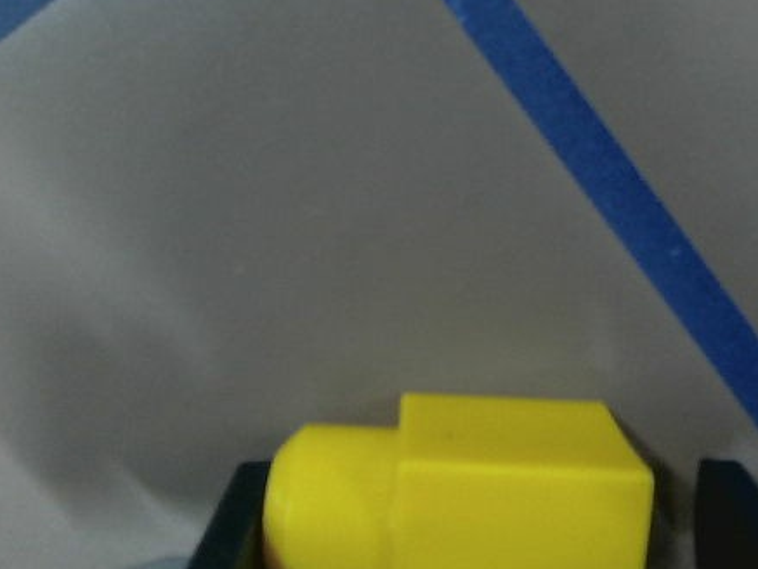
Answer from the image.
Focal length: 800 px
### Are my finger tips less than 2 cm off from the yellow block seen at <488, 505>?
no

